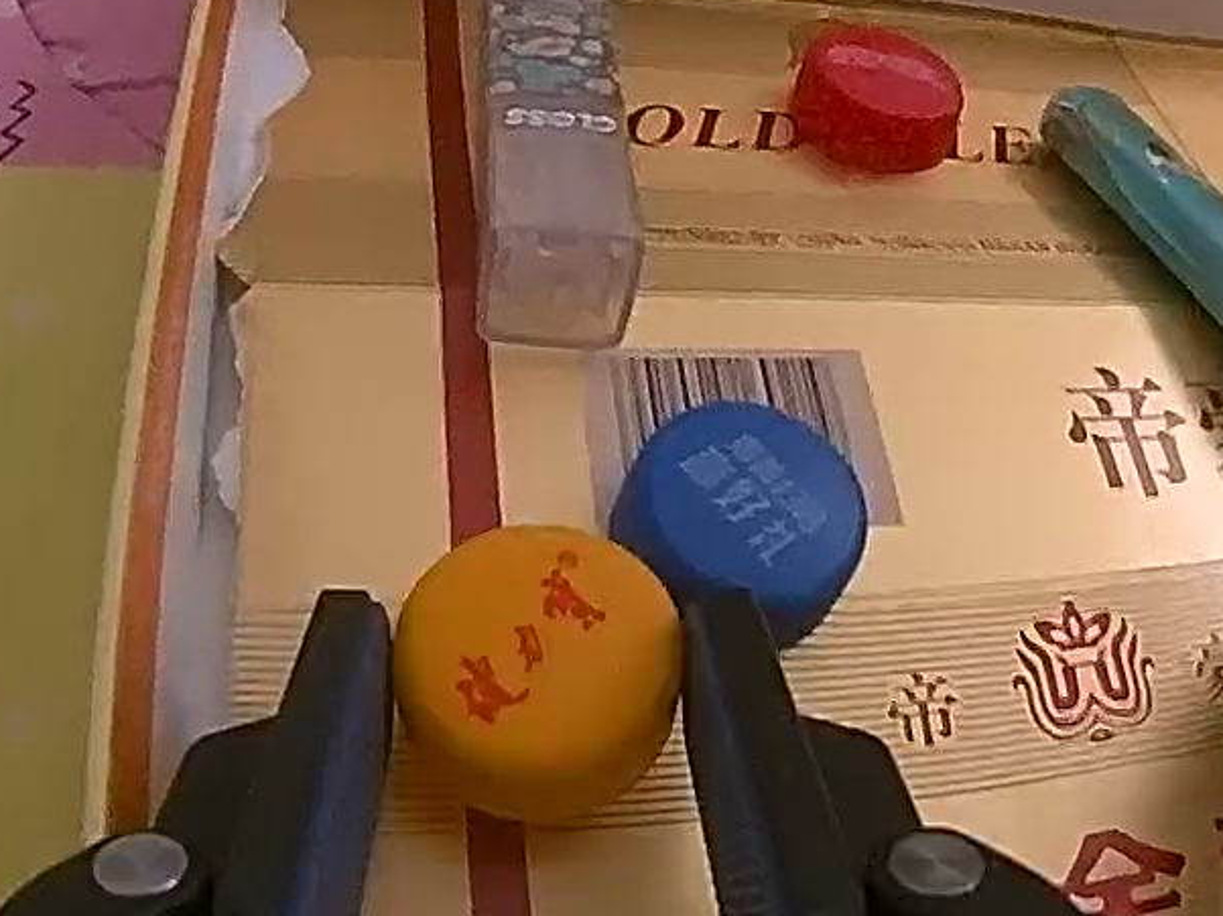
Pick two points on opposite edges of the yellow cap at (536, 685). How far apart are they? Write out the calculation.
True span ≈ 3.1 cm
Edge pixels: (536, 527), (536, 823)
Span in pixels = 823 - 527 = 296 px
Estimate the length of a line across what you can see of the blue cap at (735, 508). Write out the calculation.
True span ≈ 2.9 cm
Edge pixels: (637, 459), (855, 568)
Span in pixels = √((855 - 637)² + (568 - 459)²) = 244 px
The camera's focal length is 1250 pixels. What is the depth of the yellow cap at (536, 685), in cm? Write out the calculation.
Depth = focal length · true span / span in pixels = 1250 · 3.1 / 296 = 13.1 cm
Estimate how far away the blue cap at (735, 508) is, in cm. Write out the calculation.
Depth = focal length · true span / span in pixels = 1250 · 2.9 / 244 = 14.9 cm
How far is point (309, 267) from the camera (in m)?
0.172
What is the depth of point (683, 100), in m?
0.216
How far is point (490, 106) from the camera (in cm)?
17.3
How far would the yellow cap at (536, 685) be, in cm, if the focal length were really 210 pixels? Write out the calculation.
Depth = focal length · true span / span in pixels = 210 · 3.1 / 296 = 2.2 cm
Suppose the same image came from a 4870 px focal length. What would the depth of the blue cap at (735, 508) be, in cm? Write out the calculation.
Depth = focal length · true span / span in pixels = 4870 · 2.9 / 244 = 57.9 cm
